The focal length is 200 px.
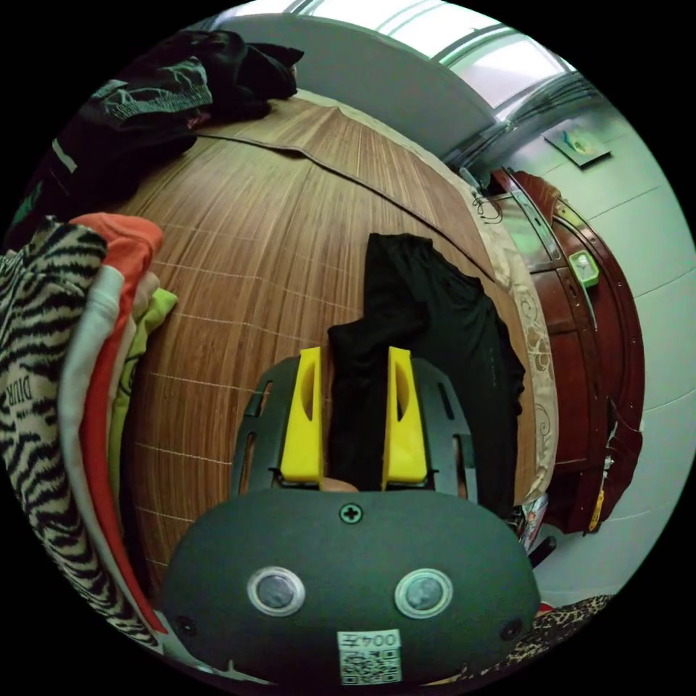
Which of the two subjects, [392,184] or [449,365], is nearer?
[449,365]

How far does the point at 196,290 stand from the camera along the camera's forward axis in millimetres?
180

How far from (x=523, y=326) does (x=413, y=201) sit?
713mm

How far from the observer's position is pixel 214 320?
0.185 meters

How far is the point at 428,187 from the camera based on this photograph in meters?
0.575

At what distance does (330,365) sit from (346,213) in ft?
0.906

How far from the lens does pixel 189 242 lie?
18.0 centimetres

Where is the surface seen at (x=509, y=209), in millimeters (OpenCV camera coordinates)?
(1920, -1758, 1641)

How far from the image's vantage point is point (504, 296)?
0.660 m

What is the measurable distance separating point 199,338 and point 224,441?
0.105 meters

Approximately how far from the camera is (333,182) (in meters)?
0.323

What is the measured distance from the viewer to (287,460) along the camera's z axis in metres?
0.064

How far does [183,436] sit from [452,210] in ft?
3.158

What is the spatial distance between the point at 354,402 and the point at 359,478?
9.5cm

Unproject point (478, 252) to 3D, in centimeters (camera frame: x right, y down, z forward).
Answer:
(48.0, -38.4, 62.4)

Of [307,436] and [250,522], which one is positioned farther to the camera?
[307,436]

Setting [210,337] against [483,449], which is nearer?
[210,337]

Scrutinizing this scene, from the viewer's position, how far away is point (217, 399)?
0.562ft

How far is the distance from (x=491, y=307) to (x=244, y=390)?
2.135ft

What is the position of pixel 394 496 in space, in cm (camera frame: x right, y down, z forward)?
(1.2, 4.0, 4.9)

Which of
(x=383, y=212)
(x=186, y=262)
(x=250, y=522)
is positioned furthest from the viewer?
(x=383, y=212)

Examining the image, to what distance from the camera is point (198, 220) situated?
0.188 meters

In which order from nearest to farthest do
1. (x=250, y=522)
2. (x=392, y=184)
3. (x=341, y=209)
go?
(x=250, y=522) < (x=341, y=209) < (x=392, y=184)
